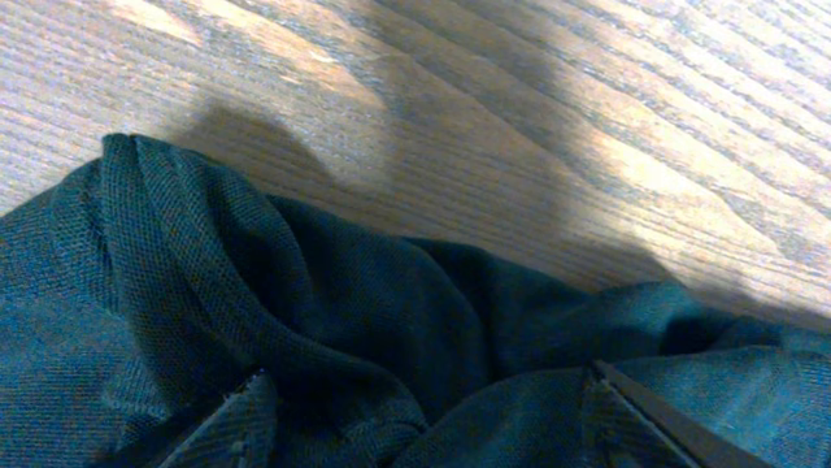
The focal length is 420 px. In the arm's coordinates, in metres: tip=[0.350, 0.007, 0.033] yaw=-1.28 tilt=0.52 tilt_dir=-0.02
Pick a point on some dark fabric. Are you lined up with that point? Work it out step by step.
Dark fabric: pixel (186, 280)
Where the gripper would land: (398, 355)
Gap right in the image ≈ -0.050 m
Gap up in the image ≈ 0.023 m
Image right, in the arm's axes = (cos(yaw), sin(yaw)) = (cos(-1.28), sin(-1.28)) = (0.287, -0.958)
Image up, in the arm's axes = (-sin(yaw), cos(yaw)) = (0.958, 0.287)
Move = gap right · image right + gap up · image up = -0.050 · (0.287, -0.958) + 0.023 · (0.958, 0.287) = (0.008, 0.055) m
Goal = tip + move = (0.350, 0.007) + (0.008, 0.055) = (0.358, 0.062) m
Distance to move = √(0.008² + 0.055²) = 0.056 m
Lined up (within 0.02 m)? 0.056 ≥ 0.02, so no
